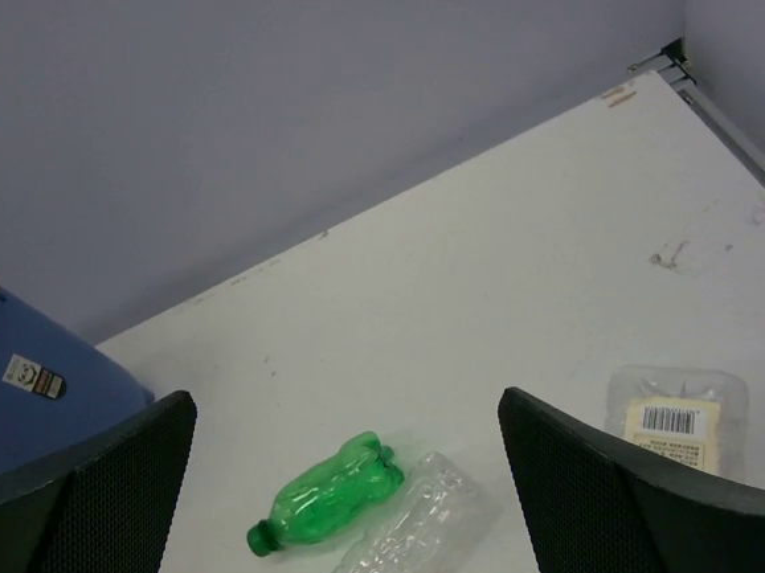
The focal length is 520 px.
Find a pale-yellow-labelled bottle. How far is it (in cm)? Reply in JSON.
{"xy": [675, 426], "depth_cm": 31.9}
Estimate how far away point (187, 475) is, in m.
0.624
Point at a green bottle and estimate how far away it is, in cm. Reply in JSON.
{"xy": [326, 494], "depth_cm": 45.7}
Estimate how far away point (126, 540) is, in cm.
10.3
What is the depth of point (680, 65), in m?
0.588
